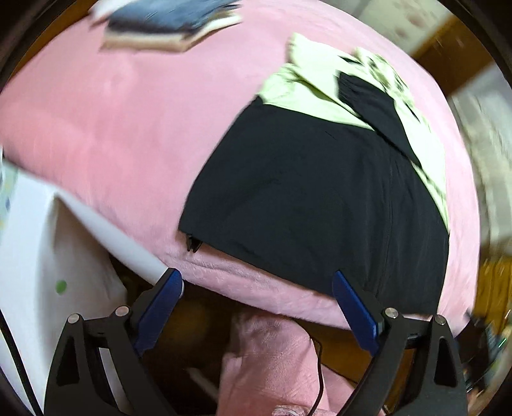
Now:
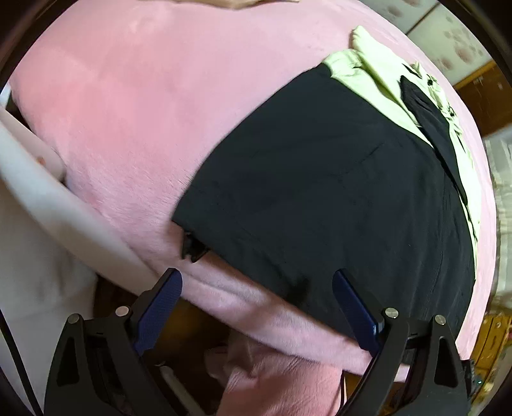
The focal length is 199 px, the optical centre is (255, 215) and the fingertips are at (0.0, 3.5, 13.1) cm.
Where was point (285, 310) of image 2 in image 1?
[261, 275]
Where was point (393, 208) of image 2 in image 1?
[327, 191]
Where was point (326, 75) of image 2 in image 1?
[261, 105]
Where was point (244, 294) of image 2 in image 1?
[232, 269]
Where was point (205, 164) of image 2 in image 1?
[191, 193]
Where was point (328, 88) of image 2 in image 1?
[265, 113]
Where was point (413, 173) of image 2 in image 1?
[349, 158]
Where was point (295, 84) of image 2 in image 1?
[238, 122]
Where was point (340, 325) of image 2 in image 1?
[303, 281]
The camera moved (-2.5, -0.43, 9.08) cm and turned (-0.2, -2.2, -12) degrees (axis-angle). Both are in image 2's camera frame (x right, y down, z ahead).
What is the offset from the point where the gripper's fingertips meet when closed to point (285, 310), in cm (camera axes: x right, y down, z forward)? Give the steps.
In image 1: (261, 275)
Lens distortion: too large to triangulate
Depth by eye: about 15.2 cm
Right of the camera: about 2.5 cm
Down from the camera: about 7.9 cm
Offset = (right, down, depth) - fingertips = (2.5, 7.9, 15.2) - (0.0, 3.5, 13.1) = (2.5, 4.4, 2.1) cm
Between the fingers? no
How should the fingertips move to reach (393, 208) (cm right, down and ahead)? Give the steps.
In image 1: (327, 191)
Lens distortion: too large to triangulate
Depth by eye: about 17.3 cm
Right of the camera: about 14.6 cm
Down from the camera: about -0.8 cm
Offset = (right, down, depth) - fingertips = (14.6, -0.8, 17.3) - (0.0, 3.5, 13.1) = (14.6, -4.3, 4.2) cm
Between the fingers? no
